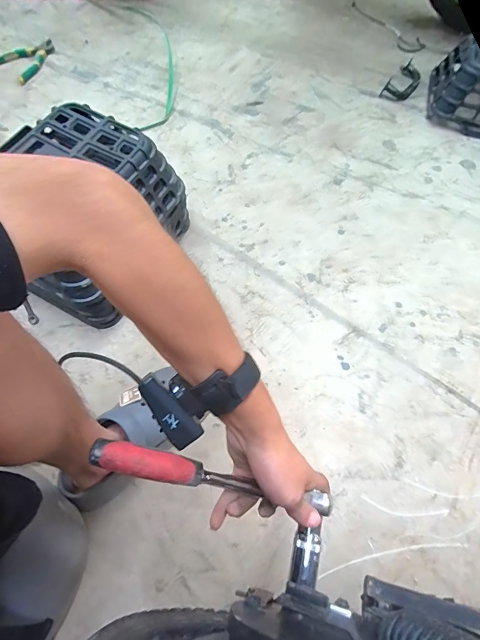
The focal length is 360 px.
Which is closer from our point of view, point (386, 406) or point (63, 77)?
point (386, 406)

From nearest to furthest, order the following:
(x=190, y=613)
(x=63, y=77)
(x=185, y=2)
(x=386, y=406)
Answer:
(x=190, y=613) → (x=386, y=406) → (x=63, y=77) → (x=185, y=2)

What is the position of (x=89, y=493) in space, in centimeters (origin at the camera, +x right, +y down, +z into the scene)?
(-22.2, 25.8, 52.7)

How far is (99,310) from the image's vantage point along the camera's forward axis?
0.62 meters

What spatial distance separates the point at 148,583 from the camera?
0.51 metres

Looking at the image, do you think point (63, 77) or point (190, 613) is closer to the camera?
point (190, 613)

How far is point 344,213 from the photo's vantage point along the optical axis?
31.60 inches

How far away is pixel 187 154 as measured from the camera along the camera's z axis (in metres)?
0.88

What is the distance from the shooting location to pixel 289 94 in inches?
38.77

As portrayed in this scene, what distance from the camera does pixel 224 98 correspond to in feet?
3.14

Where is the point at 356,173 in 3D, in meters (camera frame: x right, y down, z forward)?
(0.280, -0.354, 0.855)

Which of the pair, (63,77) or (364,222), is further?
(63,77)

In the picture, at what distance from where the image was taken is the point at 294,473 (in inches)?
12.46

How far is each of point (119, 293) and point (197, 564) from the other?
46.9 cm

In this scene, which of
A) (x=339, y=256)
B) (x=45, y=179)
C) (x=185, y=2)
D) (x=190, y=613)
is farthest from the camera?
(x=185, y=2)

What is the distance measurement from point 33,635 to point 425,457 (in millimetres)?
593

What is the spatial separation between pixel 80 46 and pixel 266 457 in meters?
1.21

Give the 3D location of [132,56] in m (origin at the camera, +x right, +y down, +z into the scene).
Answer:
(-0.309, -0.756, 1.019)

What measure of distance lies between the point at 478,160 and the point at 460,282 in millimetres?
378

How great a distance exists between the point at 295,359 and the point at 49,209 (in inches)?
20.33

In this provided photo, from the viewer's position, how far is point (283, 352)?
663 millimetres

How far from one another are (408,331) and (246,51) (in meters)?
0.94

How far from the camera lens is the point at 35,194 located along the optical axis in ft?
0.66
